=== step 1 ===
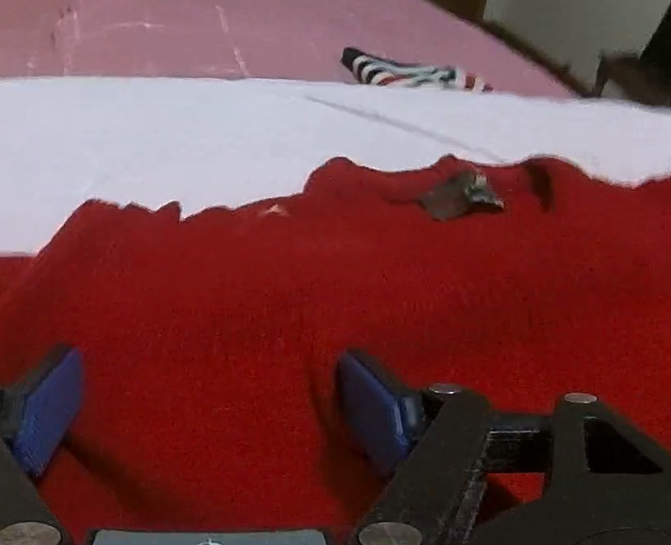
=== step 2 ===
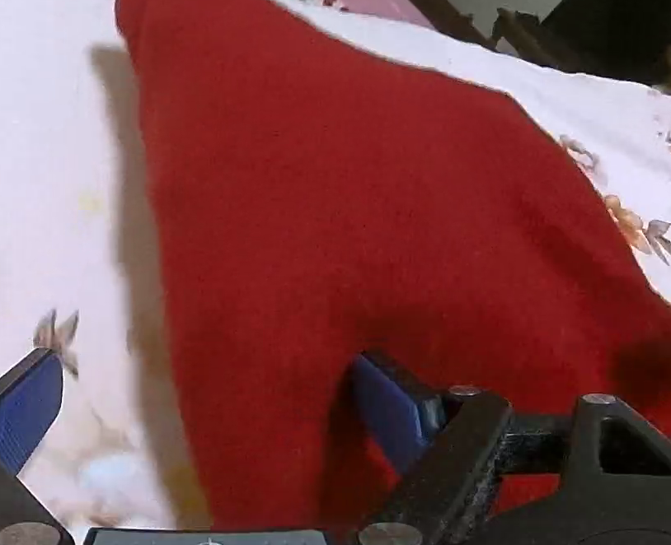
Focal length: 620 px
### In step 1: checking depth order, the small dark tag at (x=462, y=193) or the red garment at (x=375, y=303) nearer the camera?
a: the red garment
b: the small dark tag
a

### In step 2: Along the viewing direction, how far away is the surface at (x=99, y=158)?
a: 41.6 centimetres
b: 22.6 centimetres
b

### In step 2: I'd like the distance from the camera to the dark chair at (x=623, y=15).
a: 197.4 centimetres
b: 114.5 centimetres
a

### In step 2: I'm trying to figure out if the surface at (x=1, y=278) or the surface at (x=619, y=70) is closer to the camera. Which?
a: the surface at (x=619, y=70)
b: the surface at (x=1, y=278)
b

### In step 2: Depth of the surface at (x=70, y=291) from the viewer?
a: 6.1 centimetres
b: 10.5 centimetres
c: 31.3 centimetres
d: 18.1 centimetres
d

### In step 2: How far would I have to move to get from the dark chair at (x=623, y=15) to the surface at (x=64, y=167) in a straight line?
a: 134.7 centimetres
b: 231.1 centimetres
b

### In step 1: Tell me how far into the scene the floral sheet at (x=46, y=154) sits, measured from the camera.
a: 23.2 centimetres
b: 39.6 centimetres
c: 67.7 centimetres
a

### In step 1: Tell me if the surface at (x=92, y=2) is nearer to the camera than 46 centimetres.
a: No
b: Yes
a

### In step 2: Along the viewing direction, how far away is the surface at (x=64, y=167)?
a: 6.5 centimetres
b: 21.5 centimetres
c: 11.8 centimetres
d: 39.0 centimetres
b

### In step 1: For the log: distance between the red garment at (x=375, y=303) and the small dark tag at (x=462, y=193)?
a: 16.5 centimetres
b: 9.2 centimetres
b

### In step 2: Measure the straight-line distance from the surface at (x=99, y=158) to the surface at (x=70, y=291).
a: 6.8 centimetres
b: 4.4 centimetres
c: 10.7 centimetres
a

